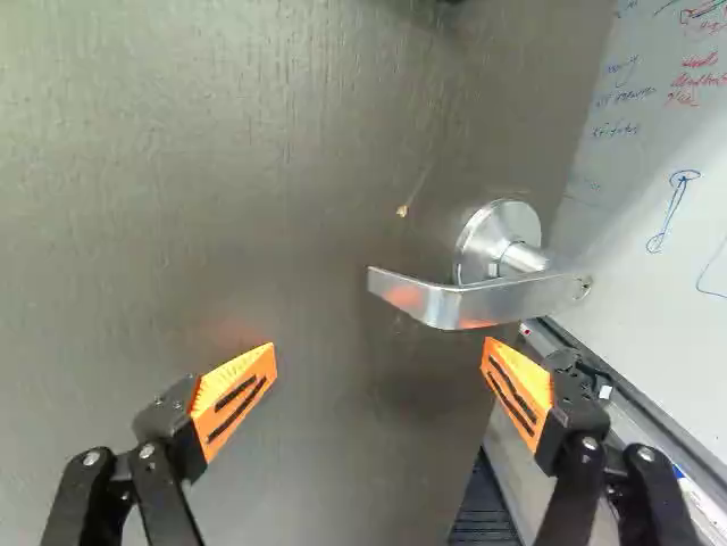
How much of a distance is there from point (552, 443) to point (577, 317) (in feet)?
2.308

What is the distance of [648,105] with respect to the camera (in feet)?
1.708

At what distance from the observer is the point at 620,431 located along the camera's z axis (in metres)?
0.498

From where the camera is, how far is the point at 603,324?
23.52 inches

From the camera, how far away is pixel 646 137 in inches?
20.59

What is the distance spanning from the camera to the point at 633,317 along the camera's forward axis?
53.3cm

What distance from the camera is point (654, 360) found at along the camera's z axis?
485 mm

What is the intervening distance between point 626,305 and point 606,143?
374mm

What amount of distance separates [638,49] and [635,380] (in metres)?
0.677

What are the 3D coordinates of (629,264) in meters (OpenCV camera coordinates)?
(0.524, -0.041, 0.548)

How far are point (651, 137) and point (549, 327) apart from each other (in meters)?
0.473

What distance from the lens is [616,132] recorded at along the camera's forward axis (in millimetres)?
591

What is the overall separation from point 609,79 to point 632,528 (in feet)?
2.921

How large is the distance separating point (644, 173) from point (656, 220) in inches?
3.98

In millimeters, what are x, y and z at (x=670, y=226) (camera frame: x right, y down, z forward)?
(533, -103, 474)

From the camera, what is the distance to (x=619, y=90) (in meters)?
0.584

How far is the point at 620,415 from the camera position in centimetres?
52.1

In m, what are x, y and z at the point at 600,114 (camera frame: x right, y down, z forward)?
(0.539, -0.405, 0.633)
